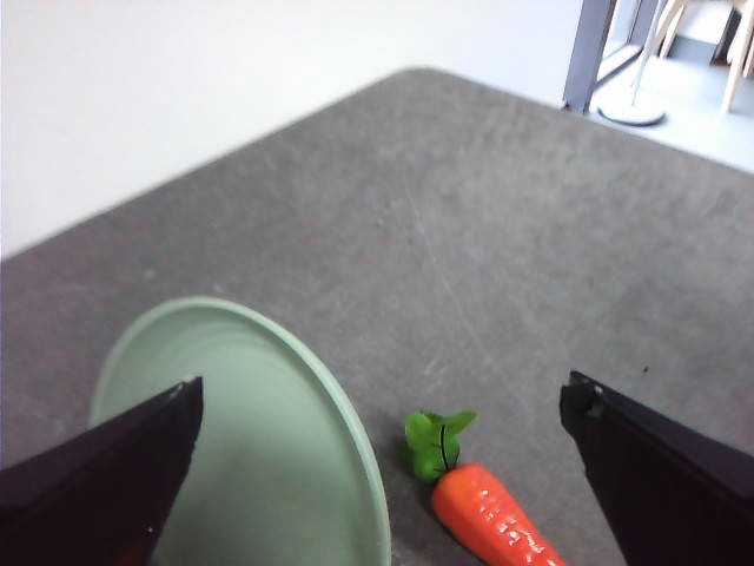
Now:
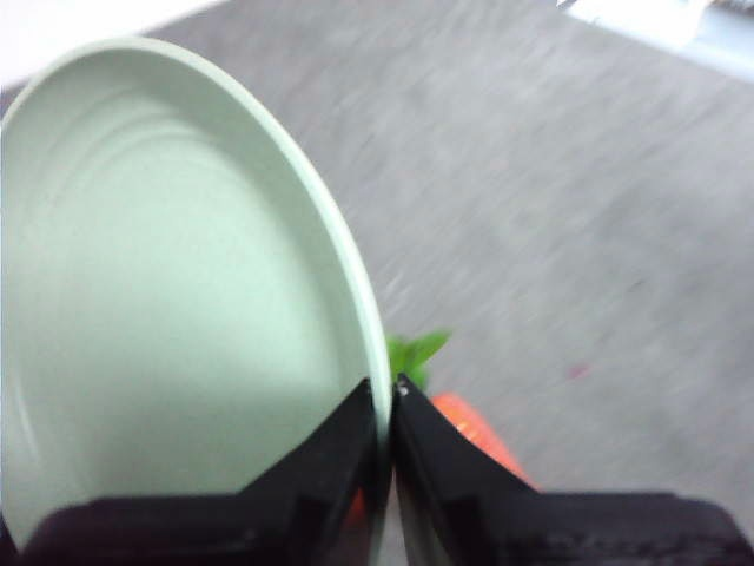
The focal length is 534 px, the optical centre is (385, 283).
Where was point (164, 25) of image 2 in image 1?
[243, 146]
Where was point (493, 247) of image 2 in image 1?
[518, 333]
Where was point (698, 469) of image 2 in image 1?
hidden
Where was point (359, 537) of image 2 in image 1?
on the gripper
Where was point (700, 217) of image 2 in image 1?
[707, 306]
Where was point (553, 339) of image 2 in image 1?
hidden
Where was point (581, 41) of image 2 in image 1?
[599, 147]
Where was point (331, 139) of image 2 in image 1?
[379, 240]
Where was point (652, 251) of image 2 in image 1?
[662, 338]
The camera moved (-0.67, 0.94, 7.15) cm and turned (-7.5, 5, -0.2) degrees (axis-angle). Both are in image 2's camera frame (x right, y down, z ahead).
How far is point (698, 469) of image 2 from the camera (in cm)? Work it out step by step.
Match in image 1: hidden, so can't triangulate
Depth ≈ 29.3 cm
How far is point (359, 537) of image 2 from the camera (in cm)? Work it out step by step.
Match in image 1: it moves with the camera, so can't triangulate
Depth ≈ 9.9 cm
